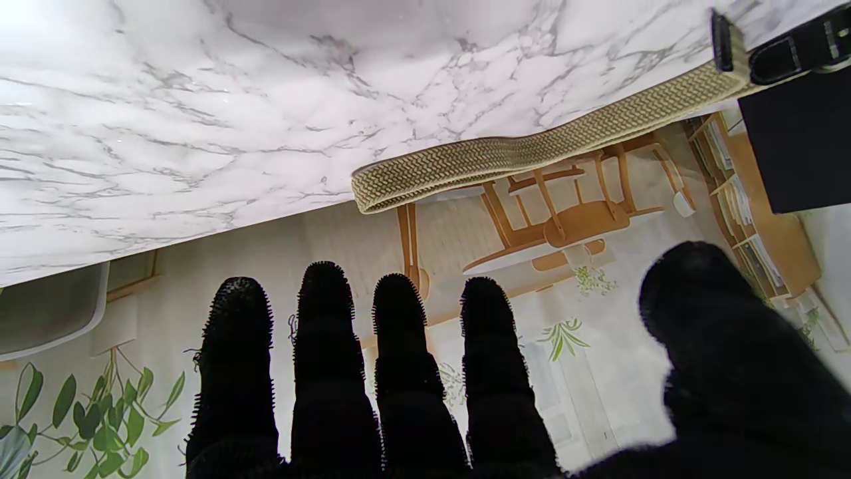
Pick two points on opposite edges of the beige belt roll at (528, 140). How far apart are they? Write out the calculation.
Actual size ≈ 31.1 cm
Opposite edges: (357, 203), (747, 61)
Size in the image = √((747 - 357)² + (203 - 61)²) = 415 px
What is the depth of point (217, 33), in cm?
12.5
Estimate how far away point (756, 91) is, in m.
0.309
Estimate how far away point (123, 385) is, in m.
0.432
